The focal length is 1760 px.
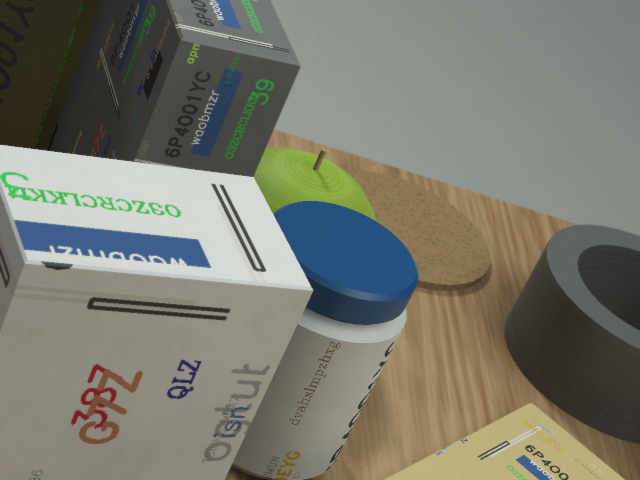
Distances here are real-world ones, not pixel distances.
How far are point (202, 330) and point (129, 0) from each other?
15.8cm

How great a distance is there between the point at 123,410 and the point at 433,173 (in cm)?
256.9

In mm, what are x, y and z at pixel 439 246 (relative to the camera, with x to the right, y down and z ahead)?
(60, 3, 888)

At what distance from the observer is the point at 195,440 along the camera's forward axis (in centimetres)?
55.6

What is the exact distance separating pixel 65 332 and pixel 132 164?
67 millimetres

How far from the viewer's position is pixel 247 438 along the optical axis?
0.676 meters

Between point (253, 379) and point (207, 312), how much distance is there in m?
0.035

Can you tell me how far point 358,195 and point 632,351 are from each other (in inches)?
5.72

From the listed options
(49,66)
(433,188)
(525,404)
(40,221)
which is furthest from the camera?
(433,188)

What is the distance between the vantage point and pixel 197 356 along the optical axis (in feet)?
1.748

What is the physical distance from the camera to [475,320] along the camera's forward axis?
0.851m

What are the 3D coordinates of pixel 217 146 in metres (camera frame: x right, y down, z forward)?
(-0.035, -0.032, 0.604)

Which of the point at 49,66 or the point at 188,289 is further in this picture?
the point at 49,66

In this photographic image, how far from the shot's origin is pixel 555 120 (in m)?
3.470

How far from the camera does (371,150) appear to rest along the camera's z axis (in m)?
3.069

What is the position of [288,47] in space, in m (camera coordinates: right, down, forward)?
(-0.011, -0.065, 0.599)

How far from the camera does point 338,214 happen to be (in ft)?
2.243

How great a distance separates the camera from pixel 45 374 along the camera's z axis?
516 millimetres

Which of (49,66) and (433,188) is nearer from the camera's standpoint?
(49,66)

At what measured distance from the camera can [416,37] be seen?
11.630 feet

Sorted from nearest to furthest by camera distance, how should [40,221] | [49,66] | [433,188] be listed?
1. [40,221]
2. [49,66]
3. [433,188]

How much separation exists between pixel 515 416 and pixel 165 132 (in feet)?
0.830

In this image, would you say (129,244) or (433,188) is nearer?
(129,244)
